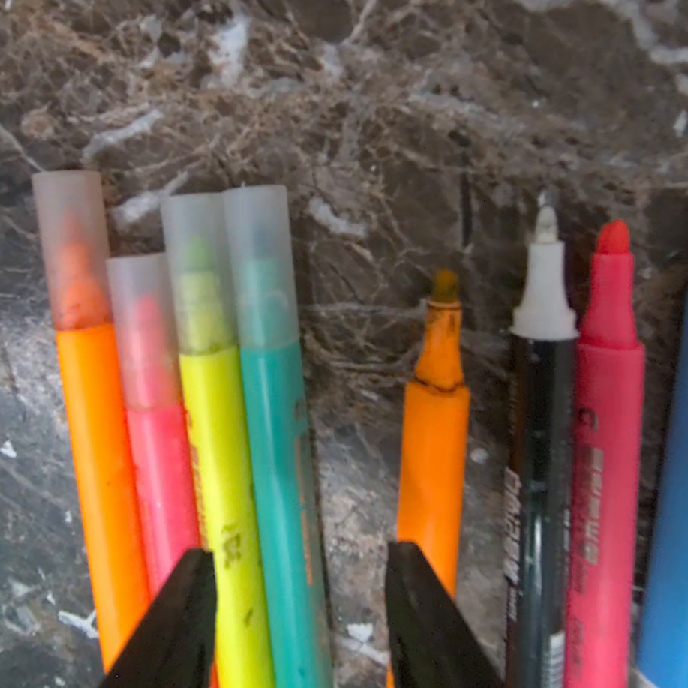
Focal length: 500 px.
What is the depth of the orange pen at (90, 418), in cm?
12.1
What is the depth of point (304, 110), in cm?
12.3
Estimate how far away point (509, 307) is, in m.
0.125
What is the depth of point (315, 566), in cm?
12.9
